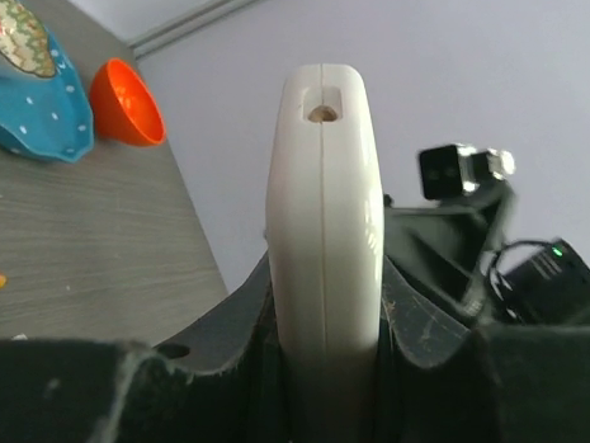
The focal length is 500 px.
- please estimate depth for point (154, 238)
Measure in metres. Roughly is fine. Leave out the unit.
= 0.64
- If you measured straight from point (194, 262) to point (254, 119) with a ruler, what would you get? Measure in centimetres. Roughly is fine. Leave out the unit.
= 27
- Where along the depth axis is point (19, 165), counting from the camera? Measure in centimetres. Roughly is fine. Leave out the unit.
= 45
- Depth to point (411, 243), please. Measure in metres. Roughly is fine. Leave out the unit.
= 0.27
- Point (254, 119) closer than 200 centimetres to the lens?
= Yes.
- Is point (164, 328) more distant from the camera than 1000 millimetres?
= No.
